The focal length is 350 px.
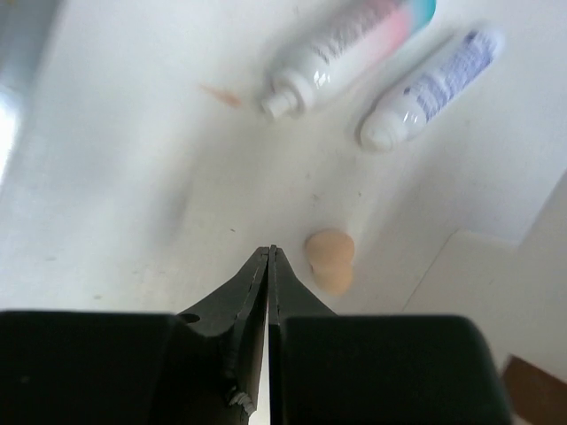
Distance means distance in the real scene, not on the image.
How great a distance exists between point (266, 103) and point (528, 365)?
220mm

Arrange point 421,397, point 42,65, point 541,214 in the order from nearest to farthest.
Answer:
1. point 421,397
2. point 541,214
3. point 42,65

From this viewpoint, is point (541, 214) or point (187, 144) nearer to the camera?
point (541, 214)

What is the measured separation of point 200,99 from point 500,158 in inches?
13.52

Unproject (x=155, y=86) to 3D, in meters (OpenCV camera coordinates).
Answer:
(-0.088, -0.090, 0.236)

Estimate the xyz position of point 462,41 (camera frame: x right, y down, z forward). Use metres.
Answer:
(0.165, -0.163, 0.317)

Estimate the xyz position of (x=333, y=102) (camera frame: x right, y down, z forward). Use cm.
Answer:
(4.2, -9.8, 29.5)

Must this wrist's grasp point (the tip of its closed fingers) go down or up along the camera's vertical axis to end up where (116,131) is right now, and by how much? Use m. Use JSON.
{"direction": "up", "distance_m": 0.074}

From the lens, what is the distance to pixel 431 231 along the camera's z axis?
36.4 cm

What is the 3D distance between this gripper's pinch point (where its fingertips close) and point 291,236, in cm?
14.6

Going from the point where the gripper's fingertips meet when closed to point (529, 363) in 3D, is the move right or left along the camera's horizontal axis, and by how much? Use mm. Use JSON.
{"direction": "right", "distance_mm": 107}

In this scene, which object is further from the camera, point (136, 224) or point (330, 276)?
point (330, 276)

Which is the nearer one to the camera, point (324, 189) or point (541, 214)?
point (541, 214)

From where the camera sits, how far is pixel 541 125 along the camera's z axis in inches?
16.45

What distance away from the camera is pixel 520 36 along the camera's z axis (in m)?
0.382

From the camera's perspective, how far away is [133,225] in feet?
0.793

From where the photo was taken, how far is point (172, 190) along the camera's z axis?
25.0 centimetres

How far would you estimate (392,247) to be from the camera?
0.344 meters

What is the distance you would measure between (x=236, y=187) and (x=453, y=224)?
0.812ft

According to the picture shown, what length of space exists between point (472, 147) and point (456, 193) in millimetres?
53

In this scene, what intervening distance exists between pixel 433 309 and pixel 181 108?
289mm

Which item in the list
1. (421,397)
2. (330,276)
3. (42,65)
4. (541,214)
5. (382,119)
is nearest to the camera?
(421,397)

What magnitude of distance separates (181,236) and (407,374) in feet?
0.793

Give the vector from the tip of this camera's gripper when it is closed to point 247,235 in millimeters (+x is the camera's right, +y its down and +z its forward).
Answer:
(-23, -3, 129)

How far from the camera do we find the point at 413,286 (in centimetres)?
36.3

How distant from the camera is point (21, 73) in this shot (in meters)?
0.206

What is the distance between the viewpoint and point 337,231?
31.4cm
